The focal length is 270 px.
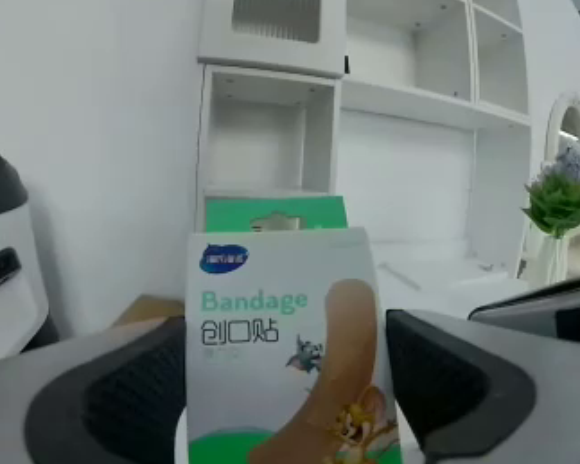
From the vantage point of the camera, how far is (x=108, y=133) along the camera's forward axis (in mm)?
626

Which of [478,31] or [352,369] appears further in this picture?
[478,31]

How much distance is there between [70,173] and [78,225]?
0.15 m

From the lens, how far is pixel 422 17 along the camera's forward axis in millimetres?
635

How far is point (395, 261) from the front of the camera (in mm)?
898

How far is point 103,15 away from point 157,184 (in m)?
0.54

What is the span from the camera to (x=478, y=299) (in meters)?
0.66

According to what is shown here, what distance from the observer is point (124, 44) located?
56.9 cm

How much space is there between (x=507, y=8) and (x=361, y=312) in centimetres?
120.3

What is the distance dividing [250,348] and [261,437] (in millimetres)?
29

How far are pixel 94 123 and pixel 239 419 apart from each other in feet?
2.72

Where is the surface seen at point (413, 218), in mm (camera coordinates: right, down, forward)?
(436, -39, 912)

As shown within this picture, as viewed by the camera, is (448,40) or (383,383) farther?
(448,40)

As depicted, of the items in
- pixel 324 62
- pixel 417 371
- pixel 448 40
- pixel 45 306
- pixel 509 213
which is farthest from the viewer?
pixel 509 213

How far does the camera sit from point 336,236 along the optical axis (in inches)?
3.90

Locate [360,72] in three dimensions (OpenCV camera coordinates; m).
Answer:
(0.224, -0.489, 0.740)

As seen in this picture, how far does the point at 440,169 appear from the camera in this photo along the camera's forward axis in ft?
2.94

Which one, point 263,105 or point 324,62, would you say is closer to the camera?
point 324,62

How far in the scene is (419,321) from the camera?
80 millimetres

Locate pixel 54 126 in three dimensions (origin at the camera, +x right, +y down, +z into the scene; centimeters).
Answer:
(-67.6, -27.8, 58.3)

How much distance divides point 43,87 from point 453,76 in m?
1.21

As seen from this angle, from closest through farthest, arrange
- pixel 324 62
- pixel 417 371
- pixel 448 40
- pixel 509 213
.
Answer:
pixel 417 371
pixel 324 62
pixel 448 40
pixel 509 213

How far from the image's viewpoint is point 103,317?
2.452 feet
